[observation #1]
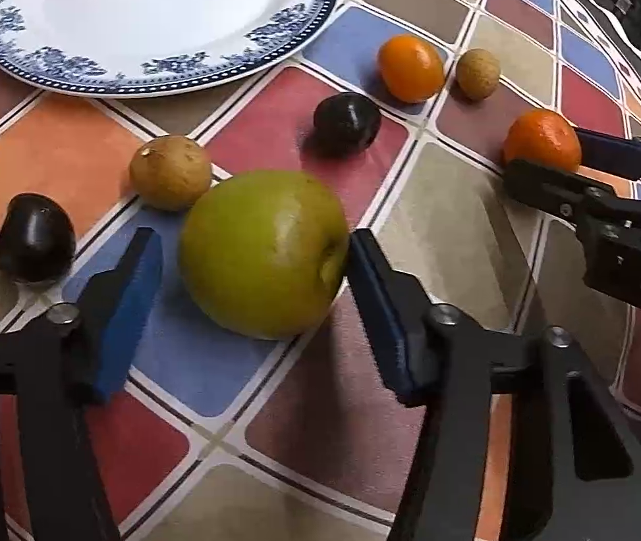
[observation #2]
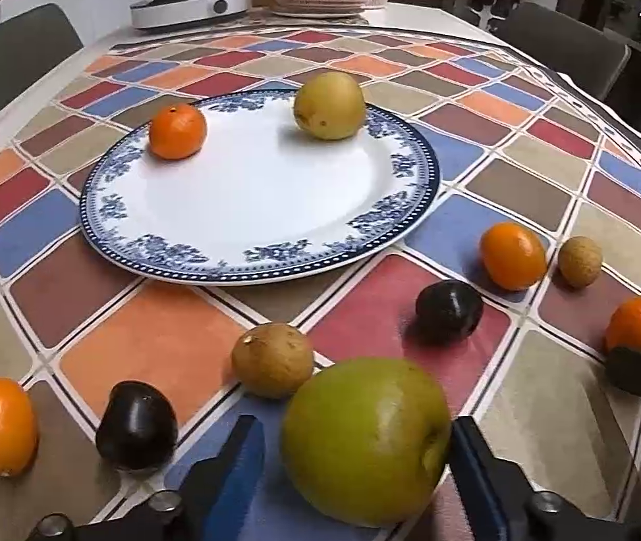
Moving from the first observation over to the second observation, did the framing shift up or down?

up

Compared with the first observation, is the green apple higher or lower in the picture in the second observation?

lower

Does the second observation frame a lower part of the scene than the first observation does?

no

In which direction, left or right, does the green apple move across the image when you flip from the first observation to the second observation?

right

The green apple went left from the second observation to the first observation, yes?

yes

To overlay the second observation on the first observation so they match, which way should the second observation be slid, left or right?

left

